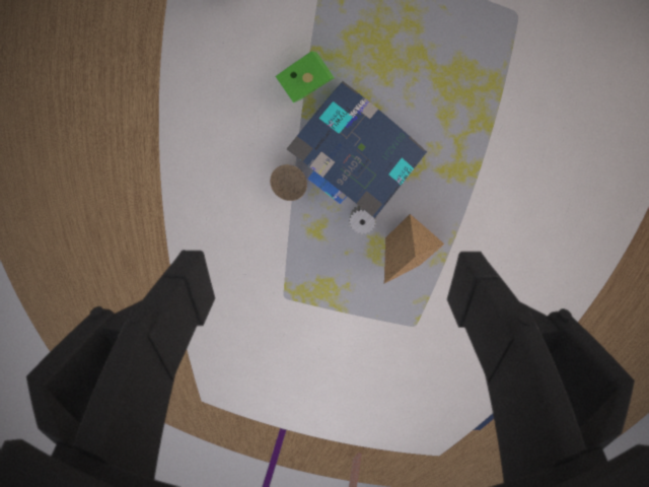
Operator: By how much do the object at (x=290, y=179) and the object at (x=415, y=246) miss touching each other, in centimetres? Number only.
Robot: 14.8
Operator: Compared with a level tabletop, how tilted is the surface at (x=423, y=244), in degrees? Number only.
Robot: 90
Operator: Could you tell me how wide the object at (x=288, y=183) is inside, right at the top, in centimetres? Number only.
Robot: 5.7
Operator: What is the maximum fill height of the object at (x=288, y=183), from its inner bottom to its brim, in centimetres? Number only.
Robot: 1.6
